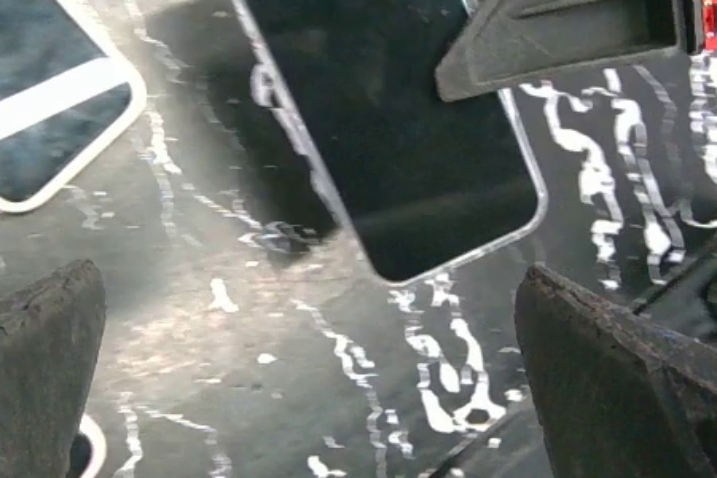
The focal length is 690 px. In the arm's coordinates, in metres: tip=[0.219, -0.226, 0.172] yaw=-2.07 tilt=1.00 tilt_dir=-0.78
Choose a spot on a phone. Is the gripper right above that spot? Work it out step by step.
Phone: at (380, 64)
Where the gripper would land: (163, 260)
Gap right in the image ≈ 0.055 m
Gap up in the image ≈ 0.070 m
Image right, in the arm's axes = (cos(yaw), sin(yaw)) = (cos(-2.07), sin(-2.07)) = (-0.479, -0.878)
Image up, in the arm's axes = (-sin(yaw), cos(yaw)) = (0.878, -0.479)
Move = gap right × image right + gap up × image up = 0.055 × (-0.479, -0.878) + 0.070 × (0.878, -0.479) = (0.035, -0.082) m
New position = tip + move = (0.219, -0.226) + (0.035, -0.082) = (0.254, -0.308) m
Length of the move = √(0.035² + (-0.082)²) = 0.089 m
Lined up (within 0.02 m)? 0.089 ≥ 0.02, so no
